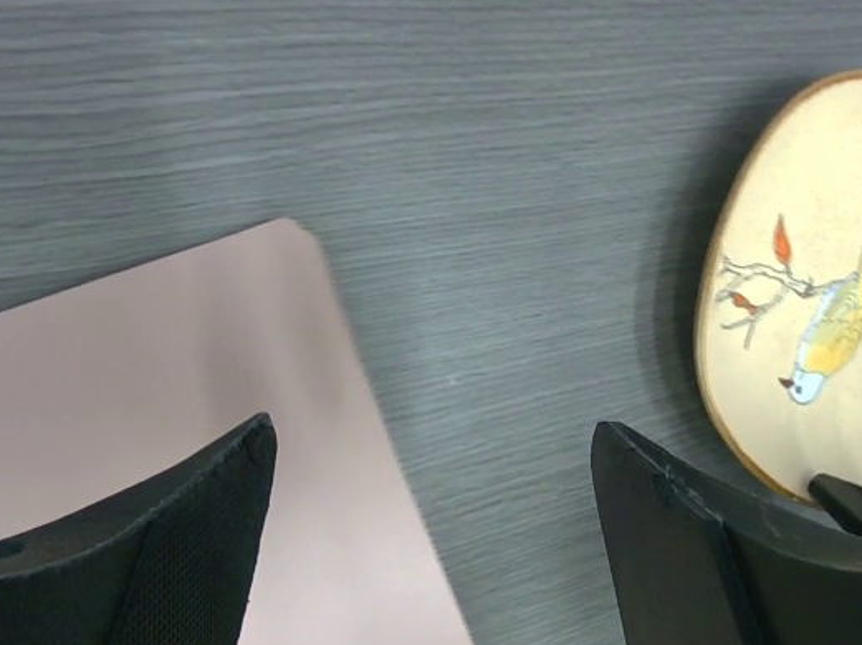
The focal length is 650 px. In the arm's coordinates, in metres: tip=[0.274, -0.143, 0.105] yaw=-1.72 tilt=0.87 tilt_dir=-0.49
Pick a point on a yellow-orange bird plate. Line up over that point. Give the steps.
Yellow-orange bird plate: pixel (839, 333)
Where the gripper would land: (353, 388)
Gap right in the image ≈ 0.235 m
Gap up in the image ≈ 0.016 m
Image right, in the arm's axes = (cos(yaw), sin(yaw)) = (cos(-1.72), sin(-1.72)) = (-0.149, -0.989)
Image up, in the arm's axes = (-sin(yaw), cos(yaw)) = (0.989, -0.149)
Move = gap right · image right + gap up · image up = 0.235 · (-0.149, -0.989) + 0.016 · (0.989, -0.149) = (-0.019, -0.235) m
Goal = tip + move = (0.274, -0.143) + (-0.019, -0.235) = (0.255, -0.378) m
Length of the move = √((-0.019)² + (-0.235)²) = 0.236 m
Lined up already (within 0.02 m)? 0.236 ≥ 0.02, so no
